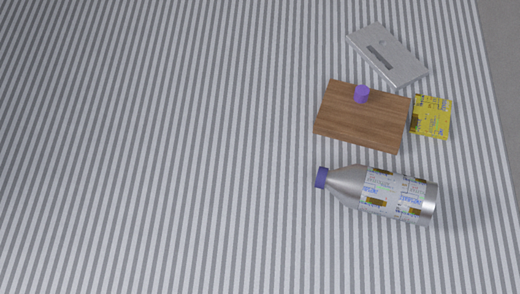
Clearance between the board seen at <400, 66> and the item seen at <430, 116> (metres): 0.023
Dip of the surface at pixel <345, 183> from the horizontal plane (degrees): 42
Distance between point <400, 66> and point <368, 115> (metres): 0.122
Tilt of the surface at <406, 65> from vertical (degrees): 90
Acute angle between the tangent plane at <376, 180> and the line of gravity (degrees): 85
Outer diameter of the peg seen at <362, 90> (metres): 0.022
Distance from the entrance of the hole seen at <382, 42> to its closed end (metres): 0.006
